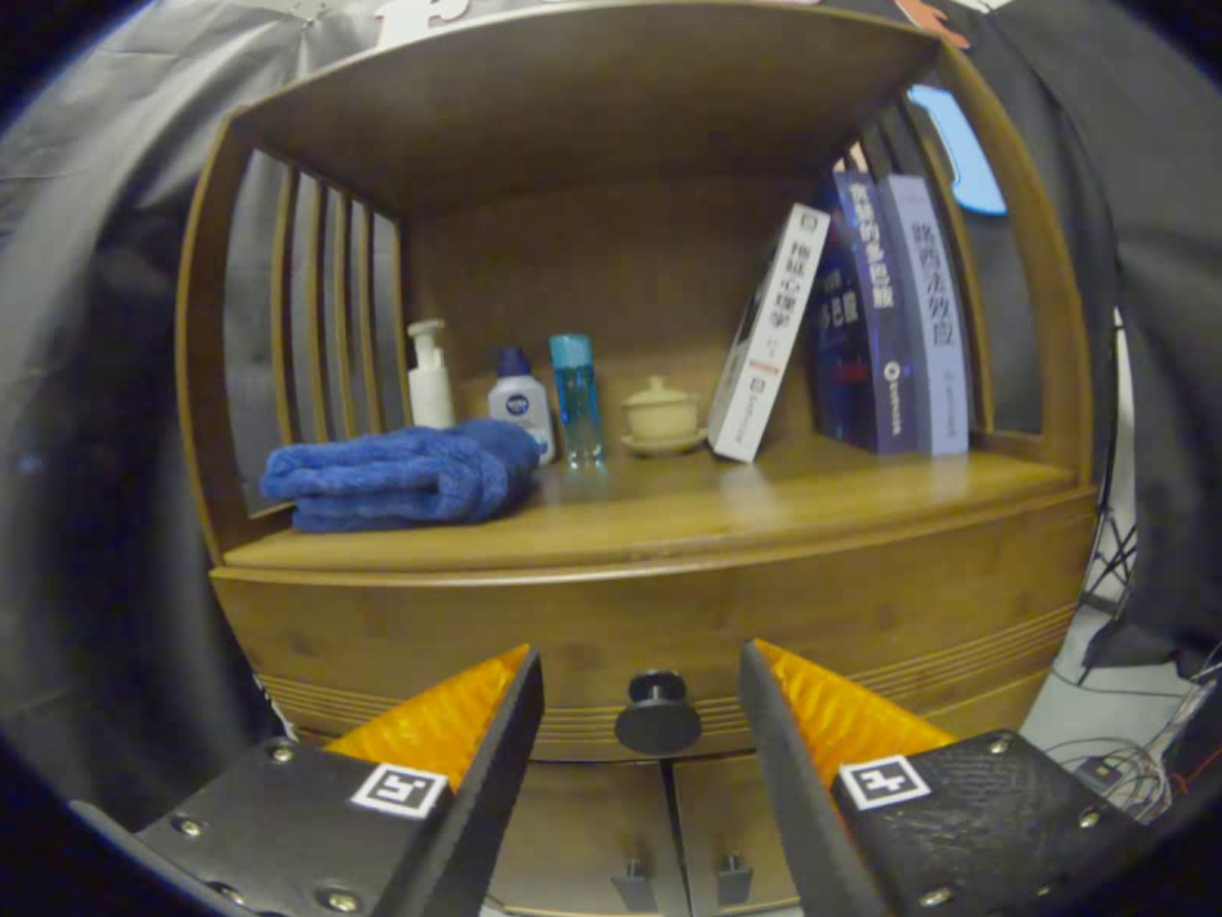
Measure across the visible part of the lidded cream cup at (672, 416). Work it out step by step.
True span ≈ 7.2 cm
Endpoints: (624, 416), (701, 416)
Span in pixels = 701 − 624 = 77 px
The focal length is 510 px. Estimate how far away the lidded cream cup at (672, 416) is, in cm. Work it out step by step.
Depth = focal length × true span / span in pixels = 510 × 7.2 / 77 = 47.7 cm
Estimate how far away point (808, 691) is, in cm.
11.4
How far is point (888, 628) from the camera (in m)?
0.220
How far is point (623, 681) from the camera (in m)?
0.222
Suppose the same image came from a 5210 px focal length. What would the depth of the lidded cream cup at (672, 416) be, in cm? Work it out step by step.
Depth = focal length × true span / span in pixels = 5210 × 7.2 / 77 = 487.2 cm
